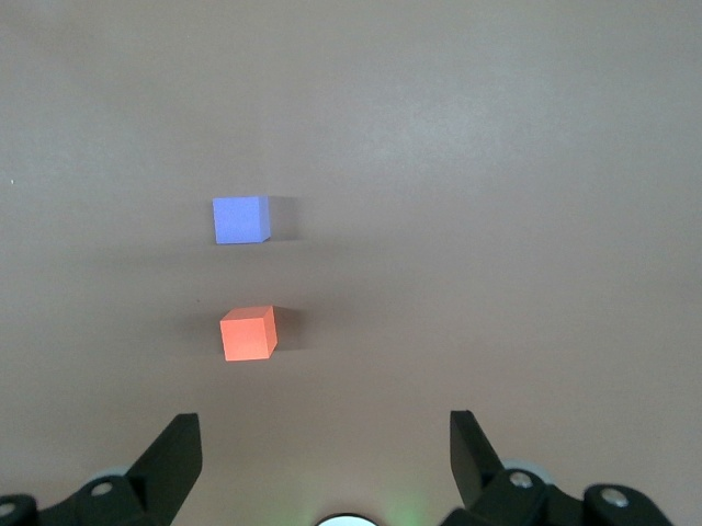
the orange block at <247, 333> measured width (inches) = 3.1
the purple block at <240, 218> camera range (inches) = 22.0
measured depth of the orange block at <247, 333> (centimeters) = 59.3
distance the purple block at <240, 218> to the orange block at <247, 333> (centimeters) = 16.1
